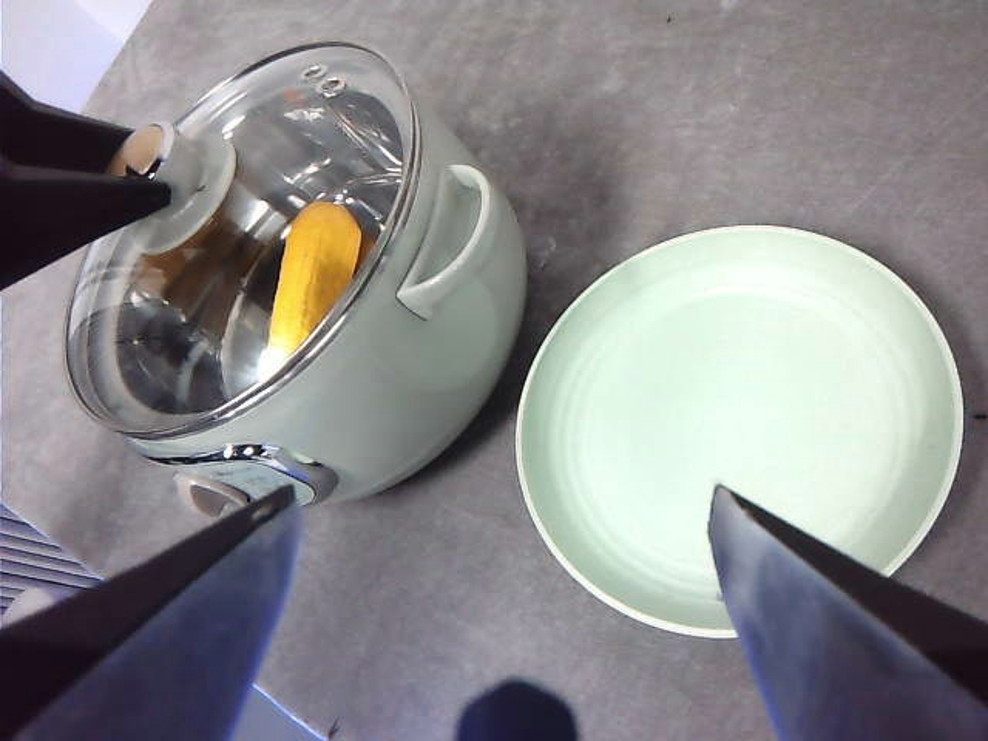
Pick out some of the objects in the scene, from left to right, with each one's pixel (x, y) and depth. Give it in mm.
light green electric pot: [170, 311], 427 mm
yellow corn cob: [323, 243], 421 mm
light green plate: [791, 371], 337 mm

